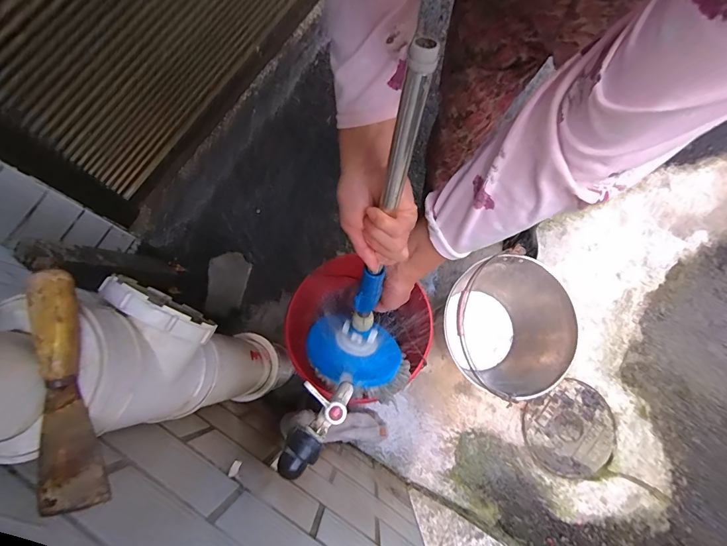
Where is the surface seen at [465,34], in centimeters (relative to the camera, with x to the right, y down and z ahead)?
(15.4, -36.0, 55.9)

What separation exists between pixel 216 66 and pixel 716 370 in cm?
187.1

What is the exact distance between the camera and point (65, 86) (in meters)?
0.826

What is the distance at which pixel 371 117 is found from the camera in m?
0.340

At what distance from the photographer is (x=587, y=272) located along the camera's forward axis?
1.217m

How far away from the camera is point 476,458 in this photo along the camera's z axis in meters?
1.091

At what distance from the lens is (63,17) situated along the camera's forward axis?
74.2 centimetres

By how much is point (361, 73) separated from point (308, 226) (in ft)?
2.976

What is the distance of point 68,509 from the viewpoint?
25.4 centimetres

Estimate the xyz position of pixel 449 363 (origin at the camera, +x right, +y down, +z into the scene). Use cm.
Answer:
(26.5, 27.9, 114.2)

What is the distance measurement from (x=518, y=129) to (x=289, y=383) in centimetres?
87.3

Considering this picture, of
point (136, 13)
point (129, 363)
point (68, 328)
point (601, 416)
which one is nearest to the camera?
point (68, 328)

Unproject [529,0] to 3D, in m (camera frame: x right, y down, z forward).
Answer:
(0.204, -0.334, 0.455)

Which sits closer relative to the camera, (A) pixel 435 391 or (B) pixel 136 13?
(B) pixel 136 13

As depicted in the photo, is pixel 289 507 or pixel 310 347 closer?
pixel 289 507

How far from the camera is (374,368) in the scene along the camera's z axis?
592mm

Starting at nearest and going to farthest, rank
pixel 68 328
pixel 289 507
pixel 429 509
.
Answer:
pixel 68 328 < pixel 289 507 < pixel 429 509

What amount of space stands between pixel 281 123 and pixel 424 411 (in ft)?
3.461

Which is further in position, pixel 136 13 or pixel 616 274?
pixel 616 274

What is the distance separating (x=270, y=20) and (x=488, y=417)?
146.9 centimetres

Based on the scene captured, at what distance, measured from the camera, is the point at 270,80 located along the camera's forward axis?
4.304 ft

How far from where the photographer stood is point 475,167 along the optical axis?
37.4cm

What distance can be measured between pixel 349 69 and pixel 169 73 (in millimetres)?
966
